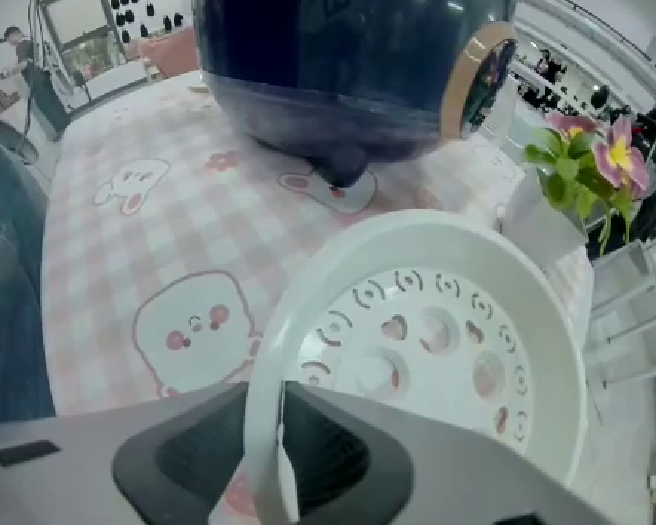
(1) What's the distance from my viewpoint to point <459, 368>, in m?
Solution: about 0.136 m
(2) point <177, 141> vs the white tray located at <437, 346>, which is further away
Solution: point <177, 141>
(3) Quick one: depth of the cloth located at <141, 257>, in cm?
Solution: about 13.4 cm
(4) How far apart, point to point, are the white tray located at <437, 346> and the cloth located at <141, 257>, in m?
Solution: about 0.223 m
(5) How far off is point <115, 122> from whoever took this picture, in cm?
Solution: about 23.4 cm
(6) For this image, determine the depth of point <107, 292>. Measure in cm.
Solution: about 11.4 cm
